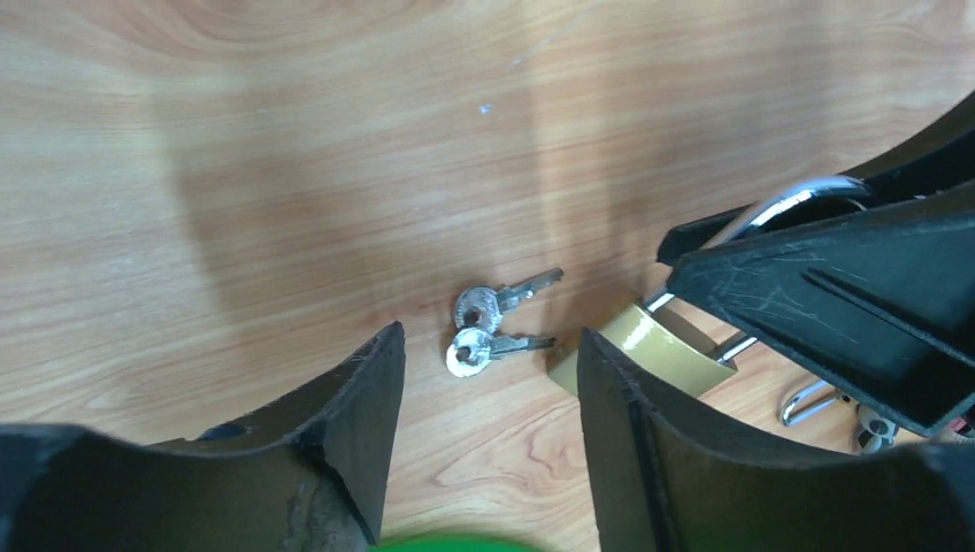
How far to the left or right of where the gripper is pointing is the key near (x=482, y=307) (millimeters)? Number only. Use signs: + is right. -4
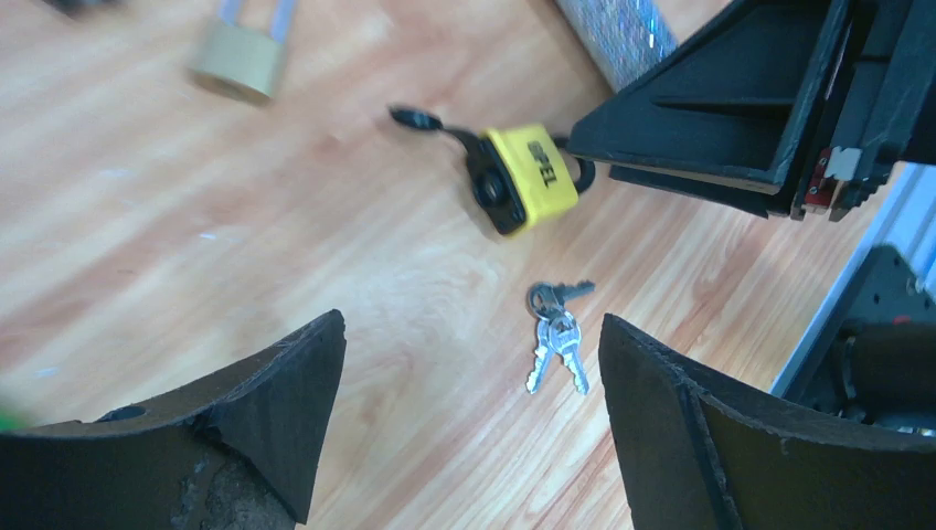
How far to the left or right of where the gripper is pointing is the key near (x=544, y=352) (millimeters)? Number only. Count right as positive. +34
